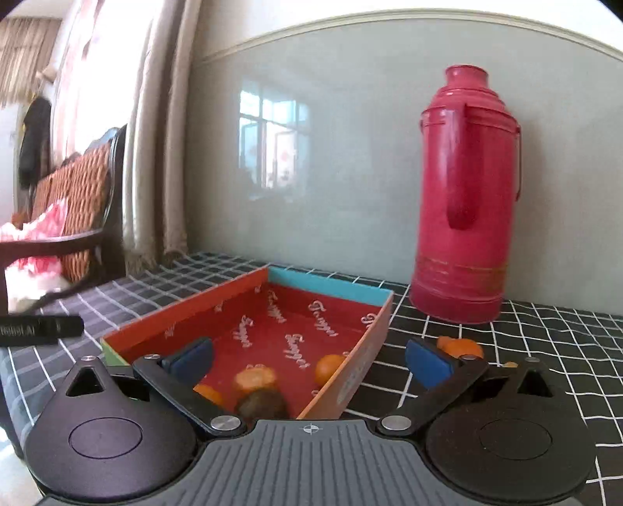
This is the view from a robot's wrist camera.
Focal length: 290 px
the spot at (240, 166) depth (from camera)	646 mm.
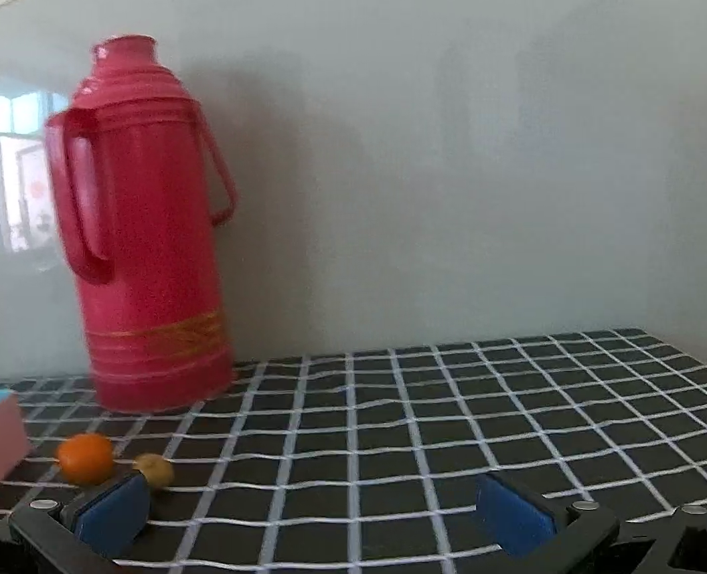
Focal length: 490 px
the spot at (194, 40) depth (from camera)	521 mm.
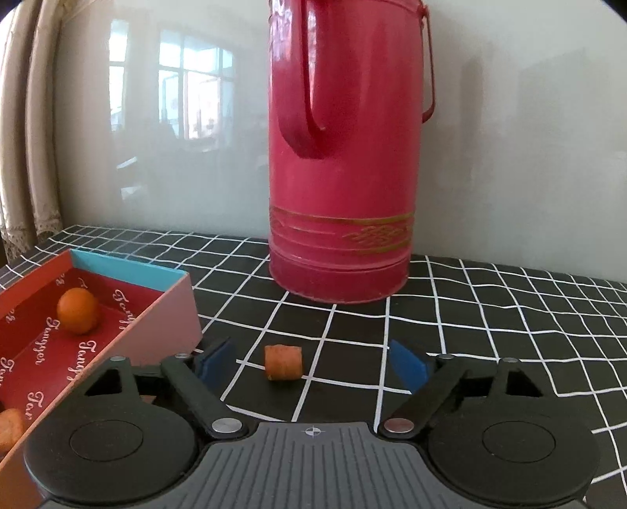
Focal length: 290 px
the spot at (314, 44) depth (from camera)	162 mm.
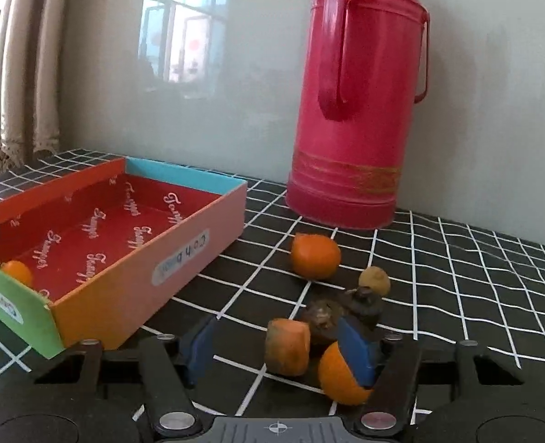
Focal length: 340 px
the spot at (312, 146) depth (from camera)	405 mm.
